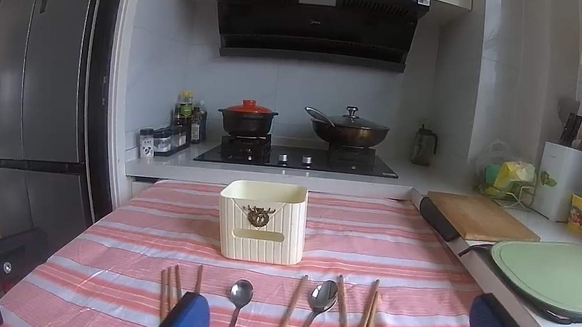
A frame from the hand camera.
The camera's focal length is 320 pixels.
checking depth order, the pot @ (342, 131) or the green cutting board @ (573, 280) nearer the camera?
the green cutting board
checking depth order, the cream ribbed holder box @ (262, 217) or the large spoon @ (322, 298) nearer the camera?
the large spoon
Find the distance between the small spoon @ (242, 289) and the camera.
46.7 centimetres
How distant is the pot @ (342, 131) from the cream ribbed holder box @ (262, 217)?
69.1 centimetres
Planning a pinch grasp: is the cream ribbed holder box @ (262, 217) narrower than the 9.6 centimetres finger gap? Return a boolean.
false
